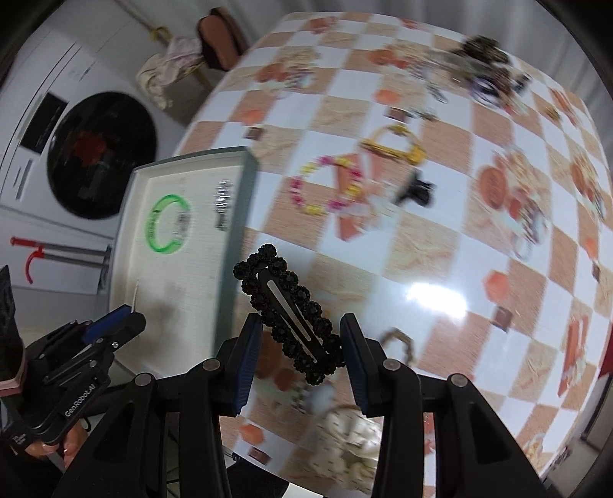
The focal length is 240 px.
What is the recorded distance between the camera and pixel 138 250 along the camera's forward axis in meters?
0.285

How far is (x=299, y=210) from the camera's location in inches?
9.11

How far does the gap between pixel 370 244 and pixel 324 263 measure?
0.046m

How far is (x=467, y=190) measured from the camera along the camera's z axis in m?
0.186

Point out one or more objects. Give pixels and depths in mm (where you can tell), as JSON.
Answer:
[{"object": "tray", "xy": [229, 268]}, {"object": "yellow clip", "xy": [391, 146], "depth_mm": 214}, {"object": "pink-yellow bead bracelet", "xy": [325, 184]}, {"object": "checkered tablecloth", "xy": [440, 248], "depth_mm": 188}, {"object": "black beaded snap clip", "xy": [292, 309], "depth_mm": 124}]

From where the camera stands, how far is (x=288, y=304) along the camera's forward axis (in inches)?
4.89

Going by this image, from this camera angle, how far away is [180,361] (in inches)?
9.59

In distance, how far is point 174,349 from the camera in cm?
24.7

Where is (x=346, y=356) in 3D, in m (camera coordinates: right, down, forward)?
(0.022, 0.045, 0.104)

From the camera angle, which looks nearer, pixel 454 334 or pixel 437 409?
pixel 437 409

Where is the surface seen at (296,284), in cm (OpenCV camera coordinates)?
(-0.2, 1.2, 12.6)

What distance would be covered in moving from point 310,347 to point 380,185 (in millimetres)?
167

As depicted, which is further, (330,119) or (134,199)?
(134,199)

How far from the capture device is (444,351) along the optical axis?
0.569 ft

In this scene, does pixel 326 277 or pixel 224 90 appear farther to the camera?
pixel 224 90

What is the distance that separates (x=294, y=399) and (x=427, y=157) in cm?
28.0

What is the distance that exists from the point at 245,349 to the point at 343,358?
0.060m

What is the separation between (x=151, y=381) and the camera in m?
0.064
